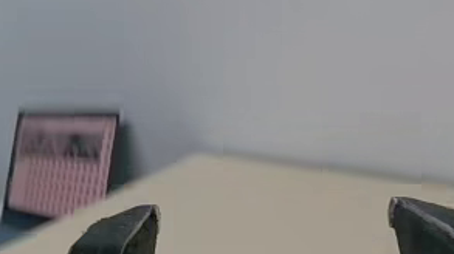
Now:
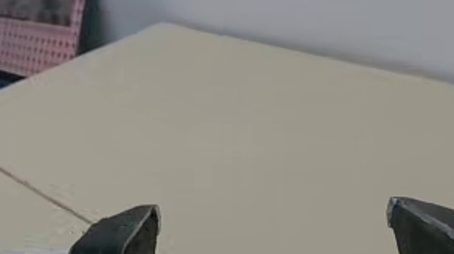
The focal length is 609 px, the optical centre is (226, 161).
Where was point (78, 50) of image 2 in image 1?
[107, 186]
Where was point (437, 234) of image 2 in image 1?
on the gripper
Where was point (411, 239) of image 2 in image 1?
on the gripper
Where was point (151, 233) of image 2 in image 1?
on the gripper
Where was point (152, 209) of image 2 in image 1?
on the gripper
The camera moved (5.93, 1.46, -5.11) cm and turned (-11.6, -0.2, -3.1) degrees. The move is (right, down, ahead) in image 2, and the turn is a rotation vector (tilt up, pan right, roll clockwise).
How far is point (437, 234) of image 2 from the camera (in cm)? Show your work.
Same point in image 1: it moves with the camera, so can't triangulate
Depth ≈ 8.2 cm
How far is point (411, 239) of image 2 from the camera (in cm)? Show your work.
Same point in image 1: it moves with the camera, so can't triangulate
Depth ≈ 9.3 cm
